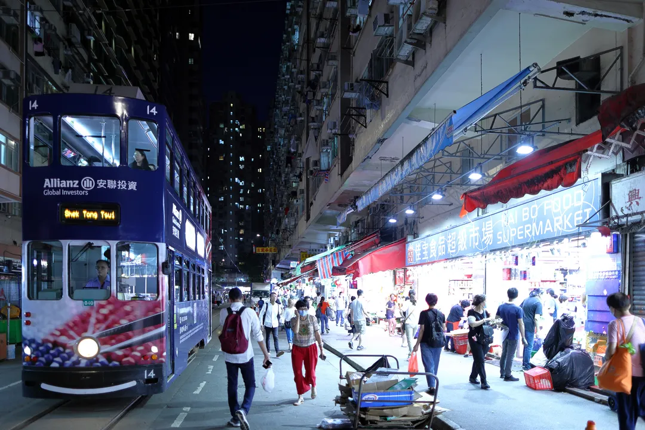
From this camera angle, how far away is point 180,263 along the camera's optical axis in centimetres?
1098

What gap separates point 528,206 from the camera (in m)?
11.4

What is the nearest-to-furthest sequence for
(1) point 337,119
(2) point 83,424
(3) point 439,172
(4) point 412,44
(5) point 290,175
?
(2) point 83,424 < (4) point 412,44 < (3) point 439,172 < (1) point 337,119 < (5) point 290,175

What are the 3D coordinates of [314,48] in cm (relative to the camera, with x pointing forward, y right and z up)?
(3200, -43, 890)

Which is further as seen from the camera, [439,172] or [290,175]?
[290,175]

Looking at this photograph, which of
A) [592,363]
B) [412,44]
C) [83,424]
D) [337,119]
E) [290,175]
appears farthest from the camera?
[290,175]

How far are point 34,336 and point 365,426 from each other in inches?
203

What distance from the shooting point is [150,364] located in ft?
28.8

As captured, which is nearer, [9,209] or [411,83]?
[411,83]

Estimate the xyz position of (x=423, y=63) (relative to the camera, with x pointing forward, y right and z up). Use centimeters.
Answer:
(1170, 197, 297)

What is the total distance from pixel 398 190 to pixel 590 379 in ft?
32.5

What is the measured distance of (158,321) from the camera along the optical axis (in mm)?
8969

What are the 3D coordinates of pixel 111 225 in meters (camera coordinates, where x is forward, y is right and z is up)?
(8.86, -3.12, -0.15)

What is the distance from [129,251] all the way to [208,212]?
9684mm

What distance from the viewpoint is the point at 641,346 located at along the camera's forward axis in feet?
19.0

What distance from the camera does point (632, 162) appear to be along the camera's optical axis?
8.58m

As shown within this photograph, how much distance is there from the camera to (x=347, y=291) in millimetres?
37625

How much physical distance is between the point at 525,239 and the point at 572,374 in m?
2.62

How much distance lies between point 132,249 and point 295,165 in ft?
116

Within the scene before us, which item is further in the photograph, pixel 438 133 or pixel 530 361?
pixel 530 361

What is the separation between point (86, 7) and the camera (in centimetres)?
3375

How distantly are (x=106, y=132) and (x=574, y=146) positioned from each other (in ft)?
22.8

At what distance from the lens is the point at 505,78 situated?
11938 millimetres
